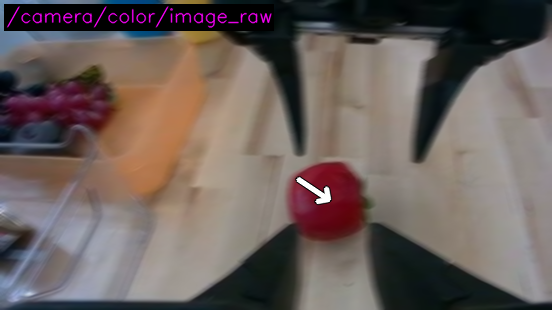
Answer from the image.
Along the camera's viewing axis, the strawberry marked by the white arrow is 23.2 centimeters out.
